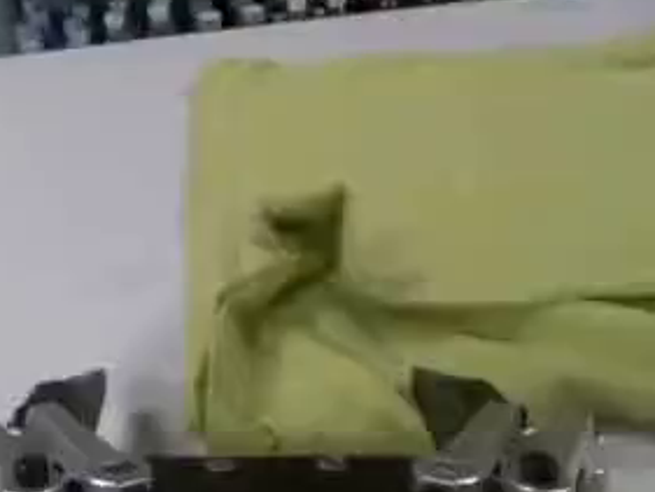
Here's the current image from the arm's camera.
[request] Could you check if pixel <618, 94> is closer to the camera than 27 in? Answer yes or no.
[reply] yes
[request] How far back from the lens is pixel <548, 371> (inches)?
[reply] Close to 9.7 in.
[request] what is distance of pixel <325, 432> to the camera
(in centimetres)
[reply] Around 22.8 cm.
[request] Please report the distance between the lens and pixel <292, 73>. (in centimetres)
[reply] Roughly 44.3 cm.
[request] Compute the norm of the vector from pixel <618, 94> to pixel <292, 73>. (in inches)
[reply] About 6.7 in.
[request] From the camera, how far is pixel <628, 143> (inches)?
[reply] About 14.4 in.
